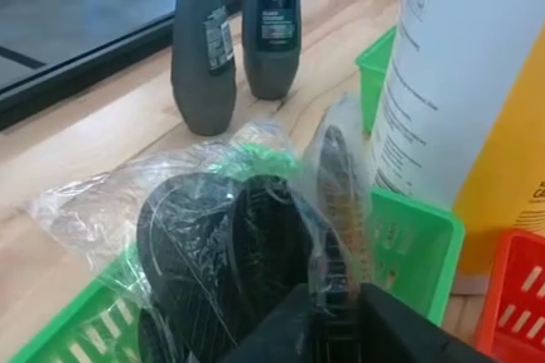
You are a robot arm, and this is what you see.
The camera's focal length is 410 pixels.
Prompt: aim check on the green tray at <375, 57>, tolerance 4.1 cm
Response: No

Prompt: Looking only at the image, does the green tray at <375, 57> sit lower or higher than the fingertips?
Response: Higher

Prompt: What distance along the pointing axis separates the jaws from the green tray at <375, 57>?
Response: 9.1 in

